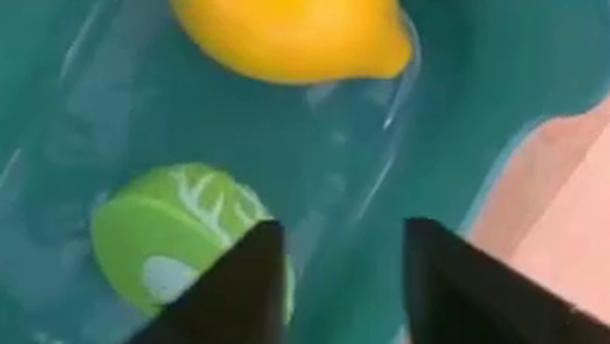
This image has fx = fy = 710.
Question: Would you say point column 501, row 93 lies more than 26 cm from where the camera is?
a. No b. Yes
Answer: a

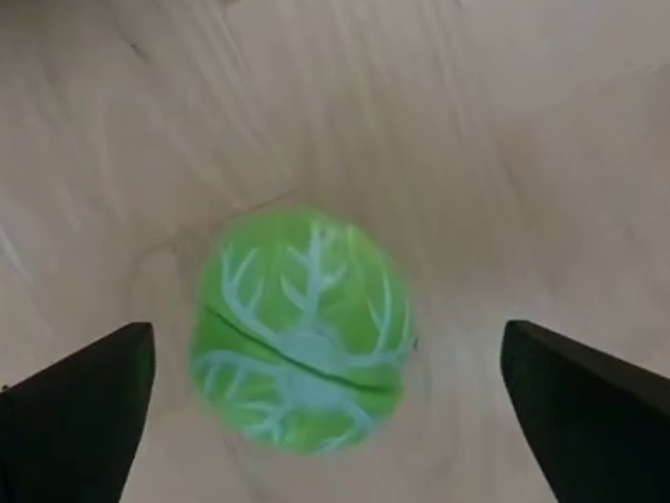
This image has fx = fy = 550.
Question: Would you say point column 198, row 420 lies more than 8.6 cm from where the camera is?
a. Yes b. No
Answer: a

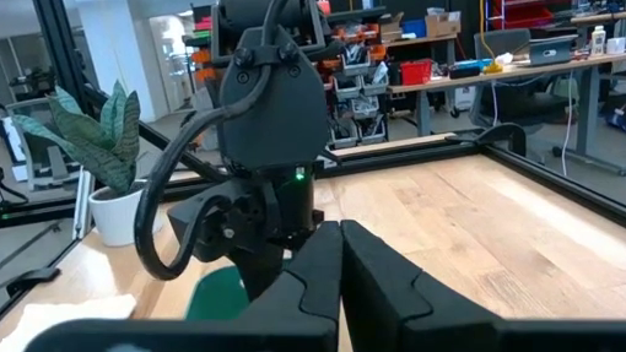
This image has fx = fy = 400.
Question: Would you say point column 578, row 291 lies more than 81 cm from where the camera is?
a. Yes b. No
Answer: b

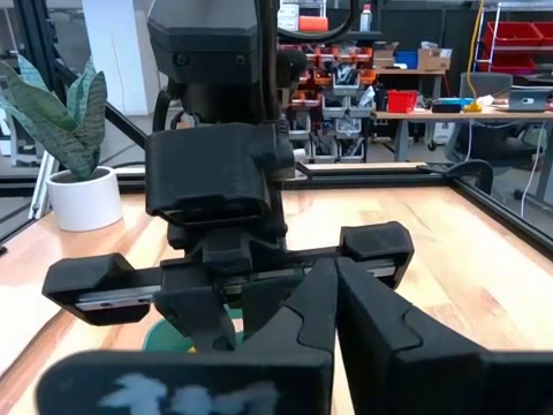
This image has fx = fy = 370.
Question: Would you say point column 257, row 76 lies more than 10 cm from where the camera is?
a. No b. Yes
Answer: b

